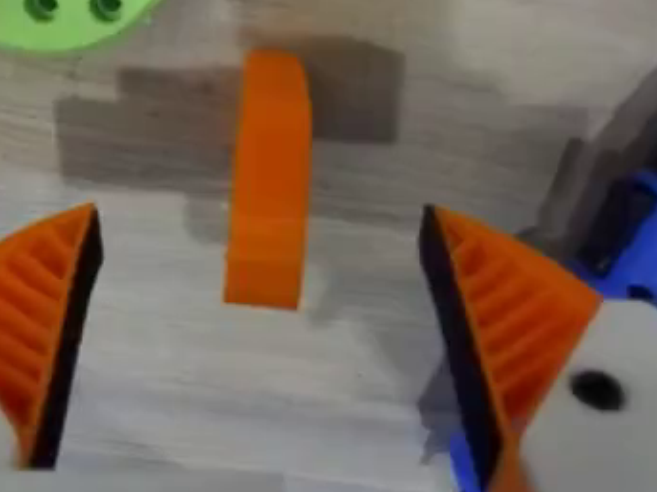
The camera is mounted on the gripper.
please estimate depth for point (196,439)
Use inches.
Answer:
Approx. 13 inches.
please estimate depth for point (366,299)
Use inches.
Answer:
Approx. 11 inches.
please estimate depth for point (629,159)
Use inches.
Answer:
Approx. 10 inches.
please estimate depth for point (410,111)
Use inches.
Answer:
Approx. 10 inches.
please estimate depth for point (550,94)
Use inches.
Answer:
Approx. 10 inches.
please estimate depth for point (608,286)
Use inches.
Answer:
Approx. 10 inches.
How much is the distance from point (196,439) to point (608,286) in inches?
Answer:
Approx. 7 inches.
